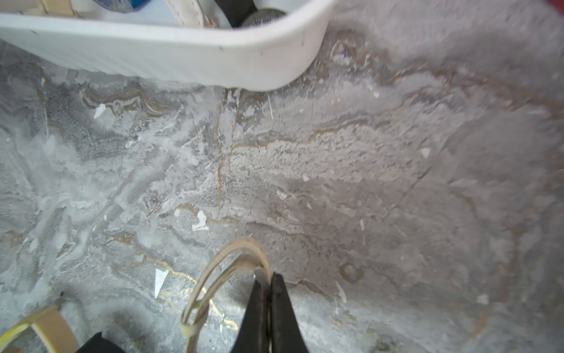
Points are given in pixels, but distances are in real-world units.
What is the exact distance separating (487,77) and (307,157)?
4.88 inches

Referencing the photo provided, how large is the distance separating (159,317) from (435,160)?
216mm

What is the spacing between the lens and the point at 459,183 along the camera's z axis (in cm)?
12.4

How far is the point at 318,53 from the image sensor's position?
0.462 ft

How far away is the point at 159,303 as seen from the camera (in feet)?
0.473

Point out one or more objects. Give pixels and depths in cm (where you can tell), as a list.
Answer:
- watch [236, 249]: 13.6 cm
- box [183, 49]

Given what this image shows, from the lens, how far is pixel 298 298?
0.432 ft

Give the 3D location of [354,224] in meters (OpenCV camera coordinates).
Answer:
(0.056, 0.031, 0.131)

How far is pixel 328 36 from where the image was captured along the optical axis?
141 millimetres

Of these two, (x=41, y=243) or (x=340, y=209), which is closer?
(x=340, y=209)

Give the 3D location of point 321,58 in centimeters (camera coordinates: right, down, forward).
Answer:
(3.6, -7.7, 14.0)

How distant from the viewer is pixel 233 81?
5.01 inches

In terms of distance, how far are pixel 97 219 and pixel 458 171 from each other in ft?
0.855

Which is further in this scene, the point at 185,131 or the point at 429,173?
the point at 185,131

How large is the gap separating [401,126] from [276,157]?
0.283 ft

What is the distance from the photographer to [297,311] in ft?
0.430

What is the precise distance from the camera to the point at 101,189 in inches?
6.22
